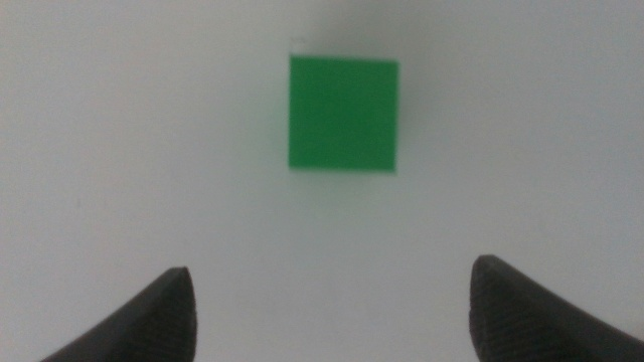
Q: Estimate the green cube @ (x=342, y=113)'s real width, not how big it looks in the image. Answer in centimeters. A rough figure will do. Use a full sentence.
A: The true width of the green cube @ (x=342, y=113) is 5cm.
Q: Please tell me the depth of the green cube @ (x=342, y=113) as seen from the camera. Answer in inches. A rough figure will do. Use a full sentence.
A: The range from the camera to the green cube @ (x=342, y=113) is 8in.
